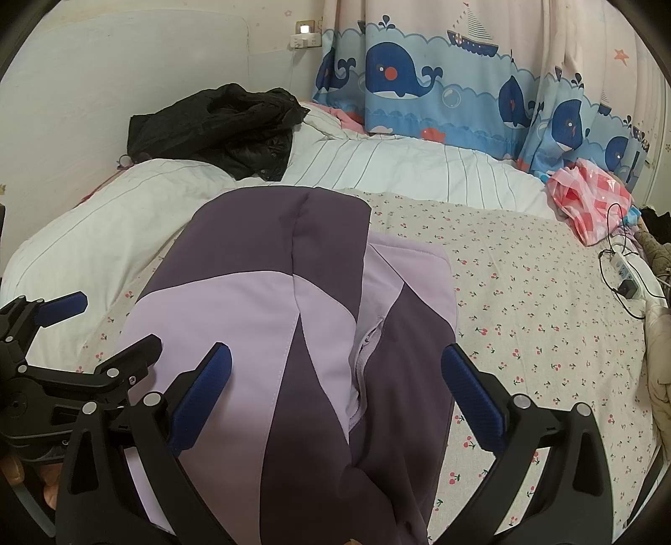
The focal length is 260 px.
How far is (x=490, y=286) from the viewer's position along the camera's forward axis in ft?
1.241

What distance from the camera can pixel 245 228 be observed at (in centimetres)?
21.1

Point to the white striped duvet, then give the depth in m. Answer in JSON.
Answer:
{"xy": [398, 167], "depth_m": 0.691}

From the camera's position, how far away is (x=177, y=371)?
5.00 inches

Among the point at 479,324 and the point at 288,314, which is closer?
the point at 288,314

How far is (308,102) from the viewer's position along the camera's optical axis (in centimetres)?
87.2

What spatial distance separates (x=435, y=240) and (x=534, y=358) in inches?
11.44

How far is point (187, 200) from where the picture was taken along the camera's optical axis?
481mm

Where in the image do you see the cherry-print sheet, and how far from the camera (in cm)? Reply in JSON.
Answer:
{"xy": [524, 293], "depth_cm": 36.6}

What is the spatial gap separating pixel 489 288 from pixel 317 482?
394 mm

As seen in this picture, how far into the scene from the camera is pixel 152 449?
4.2cm

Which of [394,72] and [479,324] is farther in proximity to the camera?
[394,72]

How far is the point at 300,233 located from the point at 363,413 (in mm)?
143

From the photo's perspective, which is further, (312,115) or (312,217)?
(312,115)

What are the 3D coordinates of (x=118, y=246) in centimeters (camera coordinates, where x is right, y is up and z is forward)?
(-36.4, 4.4, 32.1)

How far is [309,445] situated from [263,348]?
2.51 inches

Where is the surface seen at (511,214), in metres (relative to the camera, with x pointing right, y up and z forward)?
(0.474, 0.158, 0.562)

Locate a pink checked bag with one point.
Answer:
(591,197)

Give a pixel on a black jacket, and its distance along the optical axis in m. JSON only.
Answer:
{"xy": [214, 122], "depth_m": 0.530}

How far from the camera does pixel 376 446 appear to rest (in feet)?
0.440

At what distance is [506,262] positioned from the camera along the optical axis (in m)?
0.419
